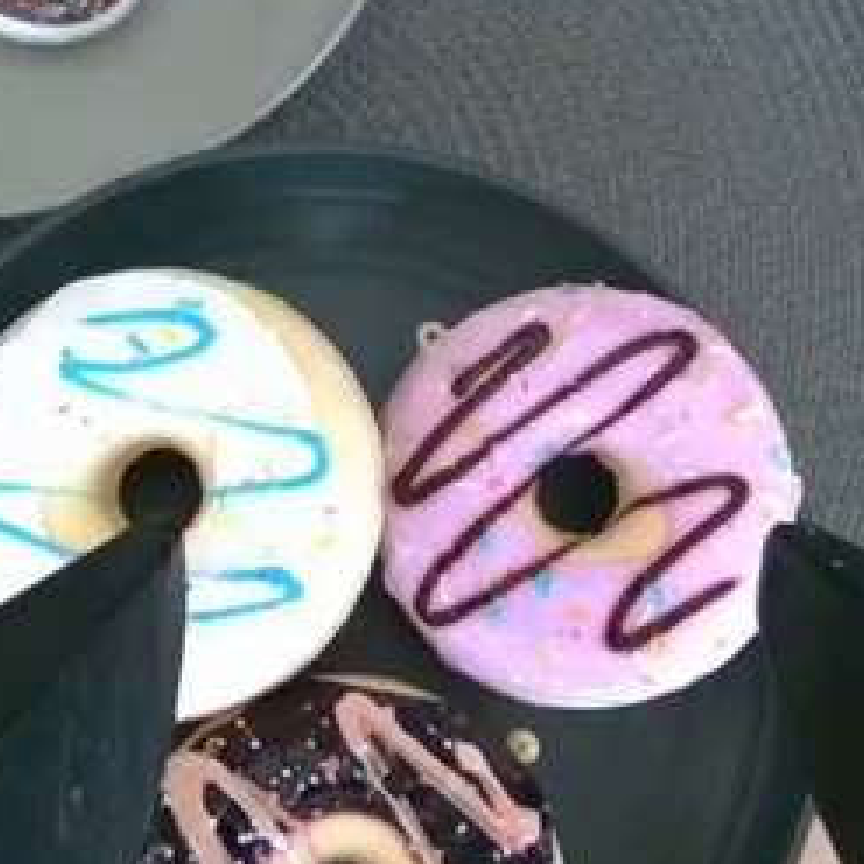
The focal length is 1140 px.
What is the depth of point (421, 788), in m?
0.203
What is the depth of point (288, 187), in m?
0.239
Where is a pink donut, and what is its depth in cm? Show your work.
Position in the image: (596, 487)
Opposite edges: (592, 288), (592, 704)
Apparent size = 704 - 288 = 416 px
Physical size ~ 7.9 cm
Depth = focal length * physical size / apparent size = 1140 * 7.9 / 416 = 21.6 cm
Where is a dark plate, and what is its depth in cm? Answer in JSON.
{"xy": [386, 239], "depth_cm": 24.8}
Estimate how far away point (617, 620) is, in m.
0.209
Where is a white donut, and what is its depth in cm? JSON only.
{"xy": [162, 362], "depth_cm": 20.4}
